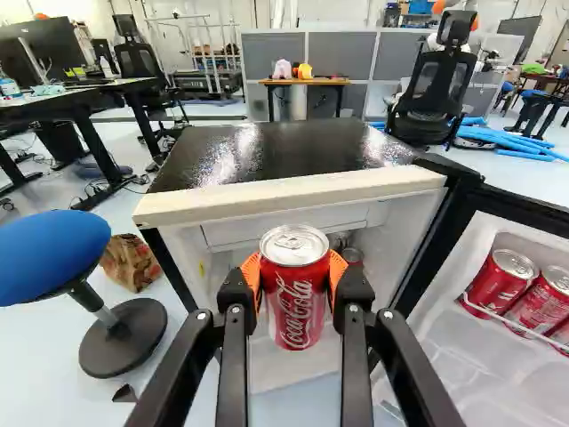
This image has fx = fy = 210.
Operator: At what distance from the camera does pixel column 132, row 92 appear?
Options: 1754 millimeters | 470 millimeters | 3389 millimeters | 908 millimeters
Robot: 1754 millimeters
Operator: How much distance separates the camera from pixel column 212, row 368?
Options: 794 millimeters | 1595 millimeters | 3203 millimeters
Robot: 794 millimeters
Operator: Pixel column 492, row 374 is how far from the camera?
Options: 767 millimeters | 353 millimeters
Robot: 353 millimeters
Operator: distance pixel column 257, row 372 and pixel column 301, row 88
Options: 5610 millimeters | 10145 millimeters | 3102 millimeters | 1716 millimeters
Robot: 3102 millimeters
